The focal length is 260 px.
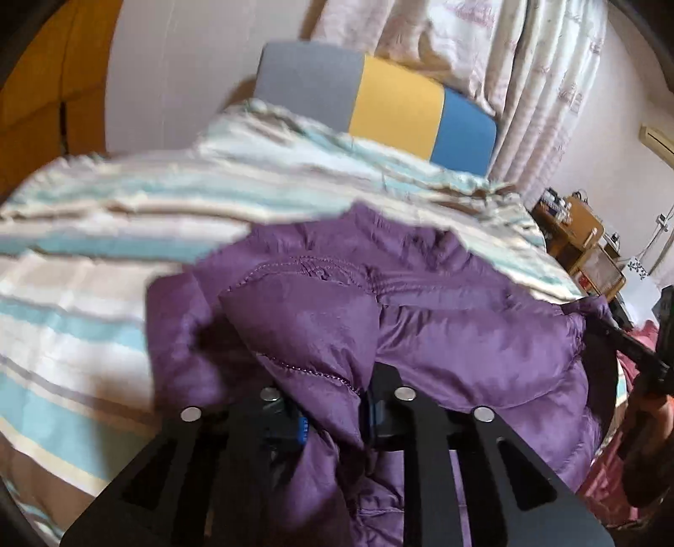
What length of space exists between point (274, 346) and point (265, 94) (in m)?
0.961

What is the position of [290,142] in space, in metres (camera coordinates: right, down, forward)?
(-0.129, -0.375, 0.621)

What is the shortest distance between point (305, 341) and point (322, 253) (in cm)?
14.8

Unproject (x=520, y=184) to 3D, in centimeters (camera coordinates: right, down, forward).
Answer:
(113.7, -60.4, 124.7)

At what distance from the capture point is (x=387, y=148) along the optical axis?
900mm

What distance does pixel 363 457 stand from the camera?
7.9 centimetres

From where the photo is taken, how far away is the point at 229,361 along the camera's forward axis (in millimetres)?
138

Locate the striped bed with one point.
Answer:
[105,236]

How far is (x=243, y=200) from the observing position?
0.315 m

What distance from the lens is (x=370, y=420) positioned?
73 millimetres

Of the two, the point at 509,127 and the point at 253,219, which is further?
the point at 509,127

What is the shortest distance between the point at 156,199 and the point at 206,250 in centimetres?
13.4

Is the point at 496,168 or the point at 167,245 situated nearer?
the point at 167,245

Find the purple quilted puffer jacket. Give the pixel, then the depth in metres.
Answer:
(442,337), 0.170 metres

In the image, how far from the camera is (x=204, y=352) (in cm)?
14.0

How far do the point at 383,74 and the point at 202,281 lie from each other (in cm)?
102.6

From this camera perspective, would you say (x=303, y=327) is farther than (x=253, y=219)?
No

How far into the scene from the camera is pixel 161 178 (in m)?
0.300

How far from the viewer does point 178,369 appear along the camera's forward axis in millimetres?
129
